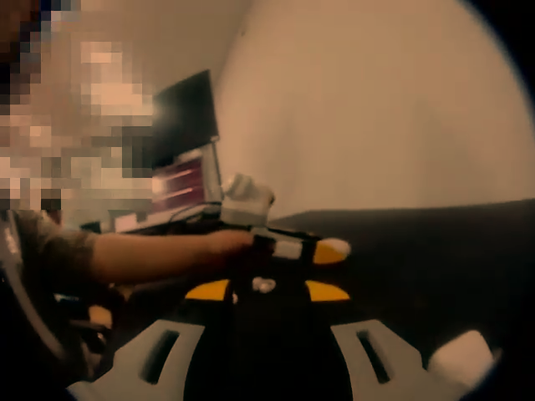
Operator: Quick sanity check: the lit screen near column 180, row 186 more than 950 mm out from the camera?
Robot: No.
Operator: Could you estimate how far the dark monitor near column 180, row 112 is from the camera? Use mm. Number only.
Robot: 657
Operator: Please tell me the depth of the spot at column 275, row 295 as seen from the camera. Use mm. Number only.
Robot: 192
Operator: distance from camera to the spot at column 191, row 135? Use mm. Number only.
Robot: 669
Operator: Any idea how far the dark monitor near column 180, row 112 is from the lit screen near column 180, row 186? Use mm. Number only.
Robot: 338
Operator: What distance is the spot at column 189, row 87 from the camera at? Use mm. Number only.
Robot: 626
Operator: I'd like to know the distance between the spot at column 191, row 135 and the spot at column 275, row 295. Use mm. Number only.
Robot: 707
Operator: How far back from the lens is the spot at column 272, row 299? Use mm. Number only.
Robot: 185
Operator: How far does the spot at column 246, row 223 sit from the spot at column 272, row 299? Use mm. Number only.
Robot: 106
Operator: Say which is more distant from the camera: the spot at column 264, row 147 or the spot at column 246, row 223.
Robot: spot at column 264, row 147
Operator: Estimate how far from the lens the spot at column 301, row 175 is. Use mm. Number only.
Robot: 851
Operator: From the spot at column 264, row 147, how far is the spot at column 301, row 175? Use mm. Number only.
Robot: 379
